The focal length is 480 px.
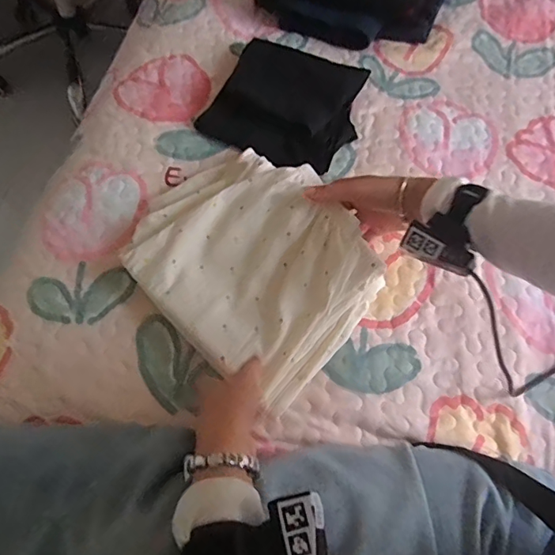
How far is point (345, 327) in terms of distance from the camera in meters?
0.542

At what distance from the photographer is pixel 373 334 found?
0.556 m

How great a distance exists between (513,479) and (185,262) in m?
0.384

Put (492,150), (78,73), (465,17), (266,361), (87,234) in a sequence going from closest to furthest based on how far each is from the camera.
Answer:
(266,361) → (87,234) → (492,150) → (465,17) → (78,73)

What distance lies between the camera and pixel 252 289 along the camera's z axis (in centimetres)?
54.1

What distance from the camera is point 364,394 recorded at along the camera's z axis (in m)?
0.515

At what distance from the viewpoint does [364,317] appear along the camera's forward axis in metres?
0.561

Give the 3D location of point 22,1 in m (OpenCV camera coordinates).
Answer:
(-0.747, -0.807, 1.413)

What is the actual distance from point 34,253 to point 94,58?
40.92 inches

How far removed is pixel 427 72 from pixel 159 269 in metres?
0.524

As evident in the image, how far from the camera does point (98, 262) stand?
0.578 m

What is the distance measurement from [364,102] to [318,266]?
0.319 m

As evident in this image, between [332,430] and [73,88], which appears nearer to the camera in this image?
[332,430]

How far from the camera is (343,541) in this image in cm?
36.6

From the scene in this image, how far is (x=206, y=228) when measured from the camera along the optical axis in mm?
557

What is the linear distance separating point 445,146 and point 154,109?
41.8 cm

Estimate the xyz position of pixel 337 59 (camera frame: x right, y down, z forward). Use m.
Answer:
(0.093, -0.335, 0.742)

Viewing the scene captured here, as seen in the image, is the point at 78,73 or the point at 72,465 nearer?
the point at 72,465

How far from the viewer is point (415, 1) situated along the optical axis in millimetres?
742

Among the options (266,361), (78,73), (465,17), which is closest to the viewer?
(266,361)

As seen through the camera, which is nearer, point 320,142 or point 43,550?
point 43,550

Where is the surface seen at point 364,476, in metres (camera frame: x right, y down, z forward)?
(0.073, 0.166, 0.402)

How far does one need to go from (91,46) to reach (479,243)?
4.410ft
